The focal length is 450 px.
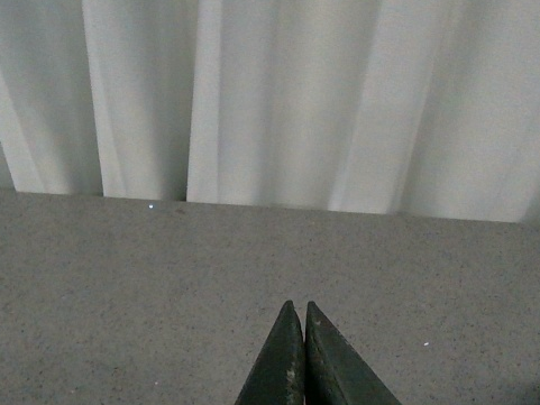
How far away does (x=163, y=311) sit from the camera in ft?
1.521

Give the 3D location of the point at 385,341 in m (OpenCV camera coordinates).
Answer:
(0.115, 0.139, 0.444)

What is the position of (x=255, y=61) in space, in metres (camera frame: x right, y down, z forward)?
(-0.018, -0.166, 0.535)

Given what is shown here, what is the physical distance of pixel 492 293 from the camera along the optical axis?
51.6cm

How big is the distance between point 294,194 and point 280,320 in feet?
1.883

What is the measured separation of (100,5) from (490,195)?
1.811 ft

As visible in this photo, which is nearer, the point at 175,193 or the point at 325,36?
the point at 325,36

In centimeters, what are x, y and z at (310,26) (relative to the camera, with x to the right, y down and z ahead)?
(4.6, -20.4, 53.1)

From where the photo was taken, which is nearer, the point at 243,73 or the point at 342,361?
the point at 342,361

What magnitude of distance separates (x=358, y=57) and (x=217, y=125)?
189mm

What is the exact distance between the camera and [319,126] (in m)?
0.601

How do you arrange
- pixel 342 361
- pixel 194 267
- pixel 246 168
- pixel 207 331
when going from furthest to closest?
pixel 246 168 → pixel 194 267 → pixel 207 331 → pixel 342 361

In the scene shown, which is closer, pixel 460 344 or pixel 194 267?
pixel 460 344

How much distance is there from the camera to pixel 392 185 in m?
0.635

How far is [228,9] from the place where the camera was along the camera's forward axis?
491 mm

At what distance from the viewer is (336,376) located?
0.241 ft

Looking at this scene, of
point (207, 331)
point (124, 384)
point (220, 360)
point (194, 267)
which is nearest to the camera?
point (124, 384)

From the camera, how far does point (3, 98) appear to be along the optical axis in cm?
55.1

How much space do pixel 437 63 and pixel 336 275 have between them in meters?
0.280

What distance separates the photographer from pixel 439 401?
389 mm

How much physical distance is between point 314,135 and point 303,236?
136 millimetres

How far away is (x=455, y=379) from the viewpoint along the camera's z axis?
0.409m

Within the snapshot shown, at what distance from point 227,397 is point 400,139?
389mm
